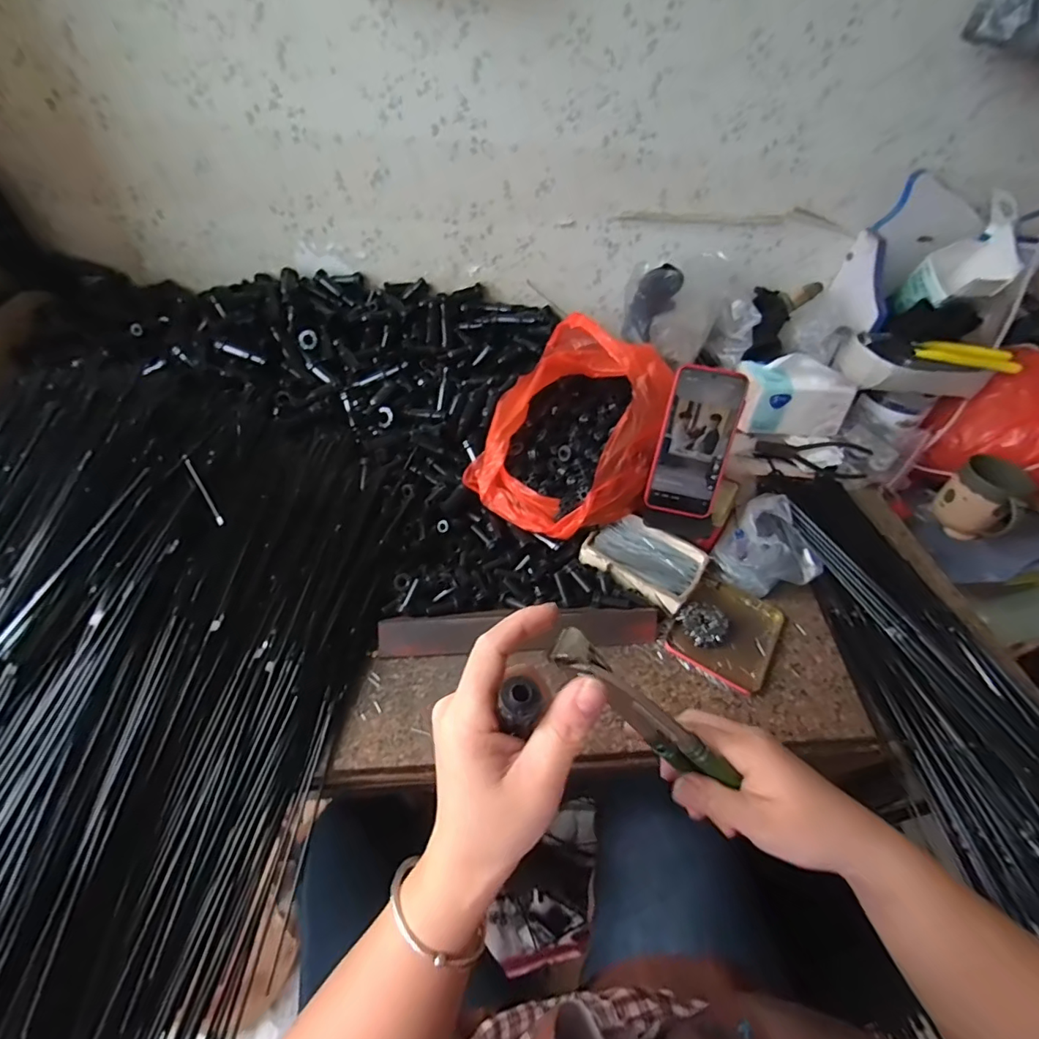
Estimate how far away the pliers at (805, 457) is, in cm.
75.4
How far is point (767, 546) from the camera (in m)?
0.589
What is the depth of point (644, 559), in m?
0.588
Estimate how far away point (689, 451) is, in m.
0.574
